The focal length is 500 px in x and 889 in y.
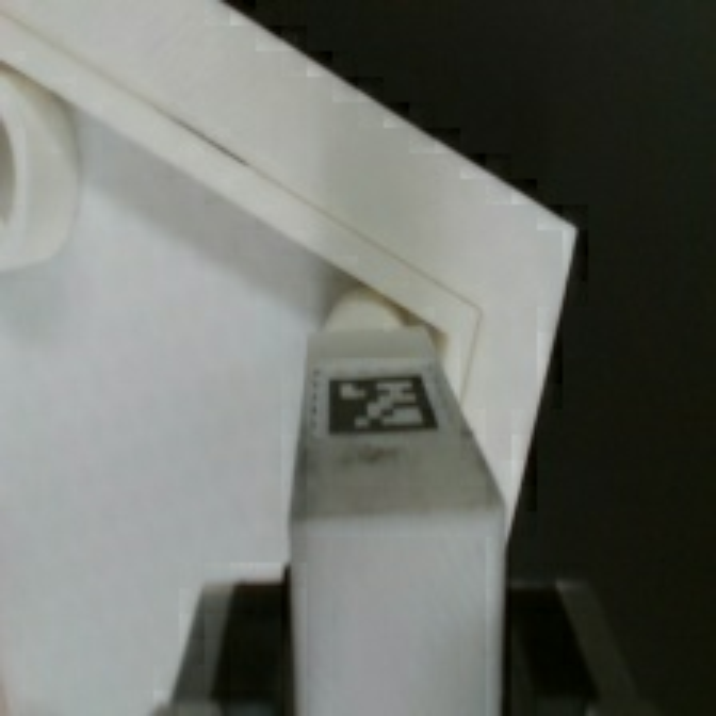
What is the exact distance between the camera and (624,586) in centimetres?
17.7

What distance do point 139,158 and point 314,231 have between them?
0.064 metres

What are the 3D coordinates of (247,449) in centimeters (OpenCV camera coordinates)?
(-3.9, 1.8, 17.0)

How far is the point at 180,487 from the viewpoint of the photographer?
171 mm

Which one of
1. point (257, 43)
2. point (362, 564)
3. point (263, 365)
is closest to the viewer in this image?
point (362, 564)

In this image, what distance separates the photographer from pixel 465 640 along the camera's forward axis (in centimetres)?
6.8

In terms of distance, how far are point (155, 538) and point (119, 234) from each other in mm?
58

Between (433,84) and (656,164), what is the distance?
0.241 ft

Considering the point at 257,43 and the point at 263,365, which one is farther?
the point at 263,365

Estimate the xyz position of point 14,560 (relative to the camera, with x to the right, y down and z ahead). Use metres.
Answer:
(-0.121, 0.041, 0.175)

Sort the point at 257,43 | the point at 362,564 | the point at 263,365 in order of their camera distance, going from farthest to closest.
1. the point at 263,365
2. the point at 257,43
3. the point at 362,564

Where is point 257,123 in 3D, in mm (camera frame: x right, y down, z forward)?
(-28, -34, 134)

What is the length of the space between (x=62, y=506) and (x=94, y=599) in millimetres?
21

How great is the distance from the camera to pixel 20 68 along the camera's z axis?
13.5 centimetres

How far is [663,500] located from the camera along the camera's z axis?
0.569 ft

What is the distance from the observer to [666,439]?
171mm

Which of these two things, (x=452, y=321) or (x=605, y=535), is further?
(x=605, y=535)

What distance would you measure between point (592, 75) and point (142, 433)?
0.160 m

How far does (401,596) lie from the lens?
66mm

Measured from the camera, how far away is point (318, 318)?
0.540 ft

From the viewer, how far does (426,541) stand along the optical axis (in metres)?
0.066

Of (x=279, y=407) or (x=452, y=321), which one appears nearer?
(x=452, y=321)
